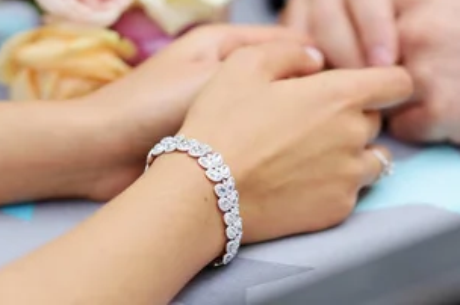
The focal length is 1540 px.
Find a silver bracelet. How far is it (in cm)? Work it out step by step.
Location: (217, 178)
Edge pixels: (180, 135), (241, 240)
Apparent span = √((241 − 180)² + (240 − 135)²) = 121 px
Real span ≈ 5.7 cm
Depth = focal length × real span ÷ apparent span = 1540 × 5.7 ÷ 121 = 72.5 cm
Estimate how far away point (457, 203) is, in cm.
79.4
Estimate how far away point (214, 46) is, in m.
0.81
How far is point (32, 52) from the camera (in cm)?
80.1
